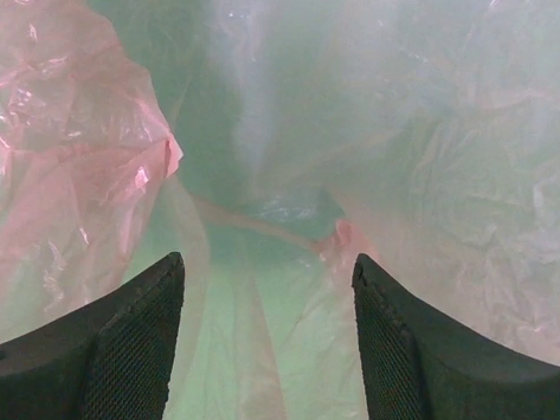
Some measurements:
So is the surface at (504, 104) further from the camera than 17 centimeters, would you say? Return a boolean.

False

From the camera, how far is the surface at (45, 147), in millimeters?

135

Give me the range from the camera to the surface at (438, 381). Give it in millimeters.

64

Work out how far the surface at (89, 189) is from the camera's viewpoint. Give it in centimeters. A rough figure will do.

14

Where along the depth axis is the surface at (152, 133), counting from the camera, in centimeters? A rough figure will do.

15

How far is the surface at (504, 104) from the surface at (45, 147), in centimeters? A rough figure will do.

11

